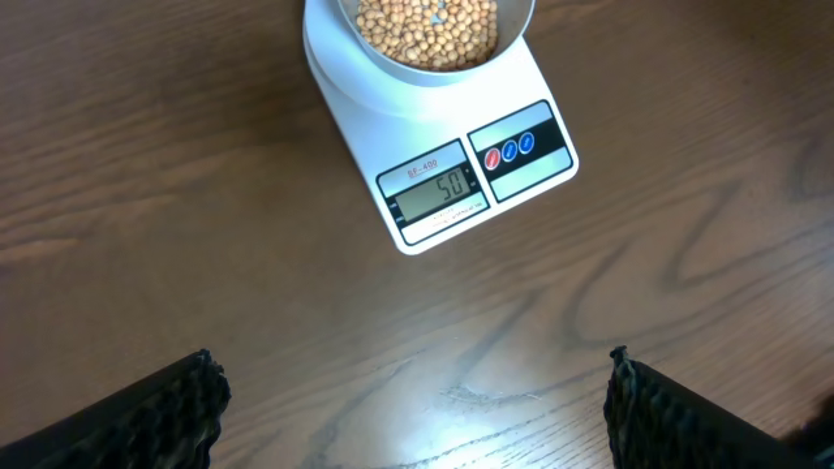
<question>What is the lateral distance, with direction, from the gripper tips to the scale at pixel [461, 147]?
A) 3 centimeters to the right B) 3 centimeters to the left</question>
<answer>A</answer>
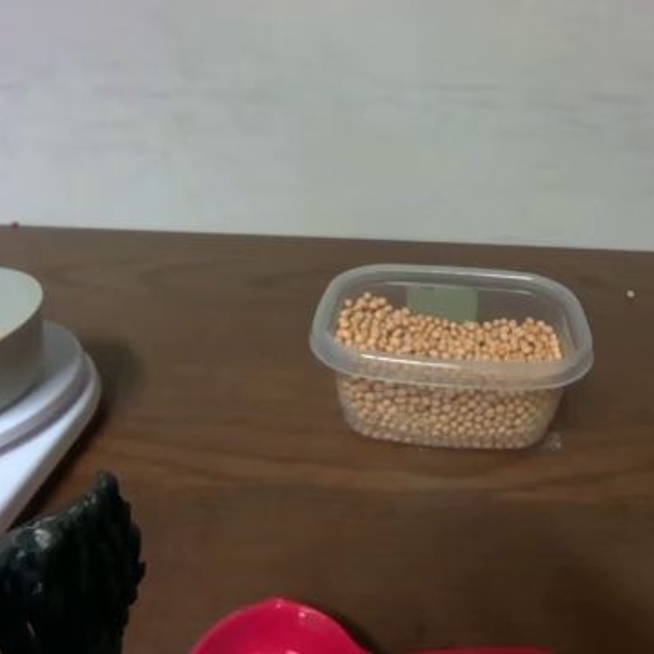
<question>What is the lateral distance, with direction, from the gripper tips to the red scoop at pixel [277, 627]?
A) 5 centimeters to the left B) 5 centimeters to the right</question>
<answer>A</answer>
